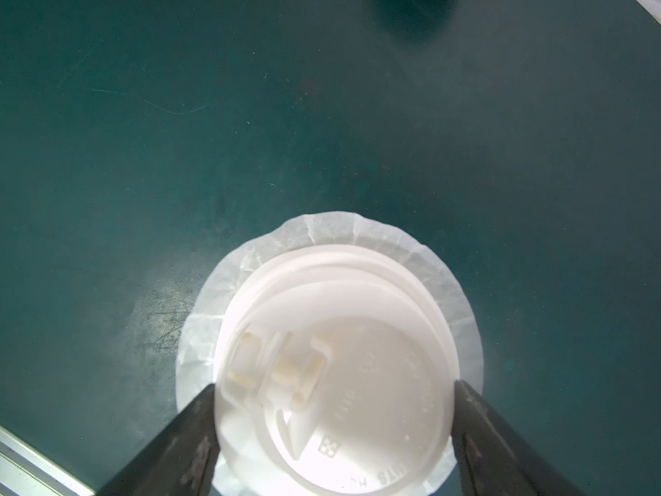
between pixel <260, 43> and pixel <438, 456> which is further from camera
Probably pixel <260, 43>.
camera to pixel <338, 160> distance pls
Around 28.9 cm.
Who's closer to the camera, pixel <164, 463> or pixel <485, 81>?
Pretty sure it's pixel <164, 463>.
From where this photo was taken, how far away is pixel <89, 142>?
Somewhere near 26.6 cm.
